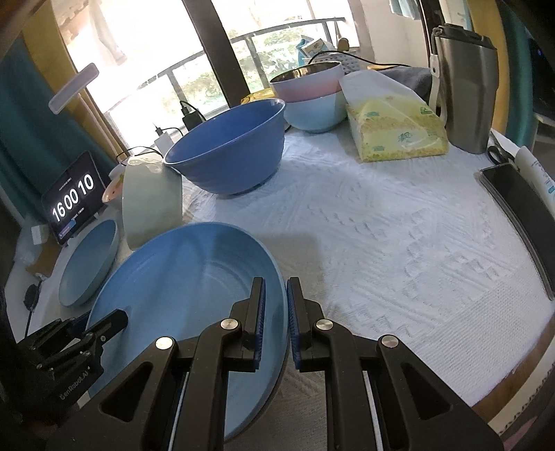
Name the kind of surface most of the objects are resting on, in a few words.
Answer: a white speckled tabletop
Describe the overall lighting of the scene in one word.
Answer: bright
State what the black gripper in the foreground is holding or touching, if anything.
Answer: a large blue bowl
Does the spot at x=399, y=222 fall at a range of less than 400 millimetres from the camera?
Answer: Yes
